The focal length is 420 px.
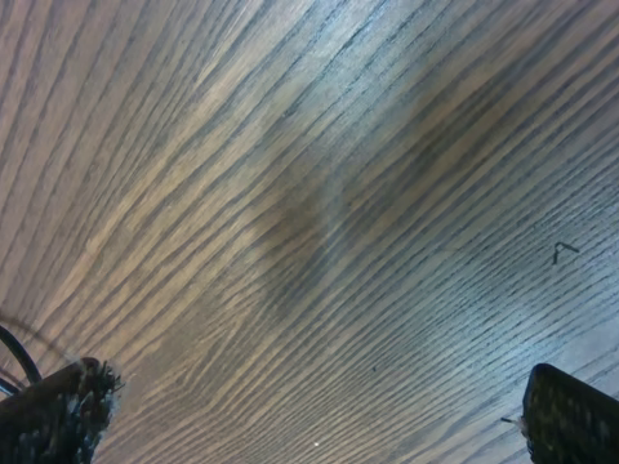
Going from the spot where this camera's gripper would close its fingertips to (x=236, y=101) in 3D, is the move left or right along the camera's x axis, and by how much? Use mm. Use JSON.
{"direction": "left", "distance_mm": 29}

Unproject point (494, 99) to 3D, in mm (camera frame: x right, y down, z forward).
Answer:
(58, -41, 128)

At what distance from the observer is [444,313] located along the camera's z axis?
0.159 m

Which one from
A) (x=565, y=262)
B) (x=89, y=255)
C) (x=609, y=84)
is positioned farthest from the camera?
(x=89, y=255)

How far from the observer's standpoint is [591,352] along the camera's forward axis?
149mm

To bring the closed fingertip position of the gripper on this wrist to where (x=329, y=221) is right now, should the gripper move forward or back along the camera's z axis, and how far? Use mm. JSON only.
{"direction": "forward", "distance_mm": 63}

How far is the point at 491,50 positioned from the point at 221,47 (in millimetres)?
89

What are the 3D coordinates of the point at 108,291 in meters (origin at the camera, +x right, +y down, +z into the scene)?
(-0.095, 0.029, 0.202)

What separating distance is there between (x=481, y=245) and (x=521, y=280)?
0.064ft

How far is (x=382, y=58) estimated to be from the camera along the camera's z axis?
5.23 inches

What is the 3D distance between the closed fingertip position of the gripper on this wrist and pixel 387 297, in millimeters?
74

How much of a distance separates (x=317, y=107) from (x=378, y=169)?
3.0 centimetres

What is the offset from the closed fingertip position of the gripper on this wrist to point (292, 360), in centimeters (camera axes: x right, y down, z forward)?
(-1.1, 2.3, 9.2)

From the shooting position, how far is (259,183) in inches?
6.31

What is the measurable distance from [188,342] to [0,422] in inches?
5.46

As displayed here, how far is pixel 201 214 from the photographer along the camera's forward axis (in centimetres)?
17.2

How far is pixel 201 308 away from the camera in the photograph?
19.0 centimetres

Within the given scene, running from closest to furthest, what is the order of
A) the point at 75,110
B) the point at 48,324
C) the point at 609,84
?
the point at 609,84 → the point at 75,110 → the point at 48,324

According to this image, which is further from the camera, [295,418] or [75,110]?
[295,418]

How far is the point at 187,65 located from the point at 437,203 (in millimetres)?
102

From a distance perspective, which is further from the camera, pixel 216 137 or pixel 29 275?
pixel 29 275

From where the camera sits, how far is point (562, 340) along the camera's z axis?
150 millimetres

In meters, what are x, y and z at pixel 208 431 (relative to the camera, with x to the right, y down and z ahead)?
(-0.052, 0.104, 0.218)

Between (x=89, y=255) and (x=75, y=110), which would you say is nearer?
(x=75, y=110)

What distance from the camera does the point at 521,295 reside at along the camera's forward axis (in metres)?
0.148

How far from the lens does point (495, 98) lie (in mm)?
128

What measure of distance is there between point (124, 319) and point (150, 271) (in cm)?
3.4
